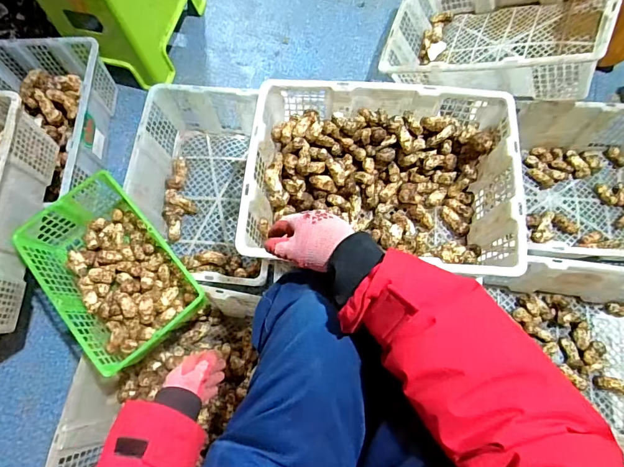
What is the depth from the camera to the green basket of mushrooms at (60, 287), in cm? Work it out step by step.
Edges: (54, 202), (159, 343)
Physical size across the view ≈ 33.7 cm
Size in pixels = √((159 − 54)² + (343 − 202)²) = 176 px
Focal length ≈ 390 px
Distance = focal length × physical size / size in pixels = 390 × 33.7 / 176 = 74.7 cm
